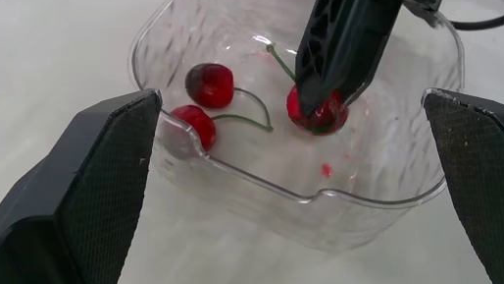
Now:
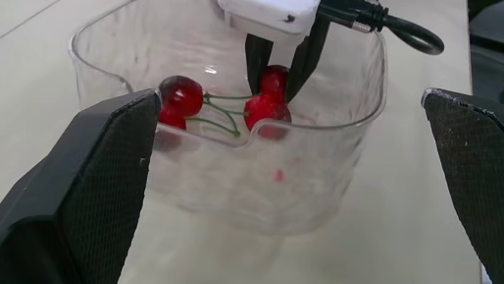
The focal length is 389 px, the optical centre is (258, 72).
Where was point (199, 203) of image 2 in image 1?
[252, 167]
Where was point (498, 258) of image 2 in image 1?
on the gripper
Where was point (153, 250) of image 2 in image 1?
[205, 205]
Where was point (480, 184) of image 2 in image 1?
on the gripper
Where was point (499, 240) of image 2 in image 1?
on the gripper
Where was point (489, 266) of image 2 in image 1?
on the gripper
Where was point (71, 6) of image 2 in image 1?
out of view
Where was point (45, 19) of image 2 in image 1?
out of view
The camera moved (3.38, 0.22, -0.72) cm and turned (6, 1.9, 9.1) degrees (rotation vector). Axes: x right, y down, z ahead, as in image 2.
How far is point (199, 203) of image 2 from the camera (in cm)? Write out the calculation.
Same point in image 1: (252, 167)
Lens distortion: small
Without the rotation = (252, 167) rotated by (-6, -1.9, -9.1) degrees = (258, 212)
Disparity in x = 258 - 199 = 59 px
Pixels from centre = 258 - 258 = 0 px
Depth = (focal length * move right - pixels from centre * move ahead) / disparity = (389 * 3.38 - 0 * (-0.72)) / 59 = (1314.82 - 0) / 59 = 1314.82 / 59 = 22.3 cm
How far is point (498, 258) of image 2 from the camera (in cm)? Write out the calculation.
Same point in image 1: it moves with the camera, so can't triangulate
Depth: about 7.2 cm
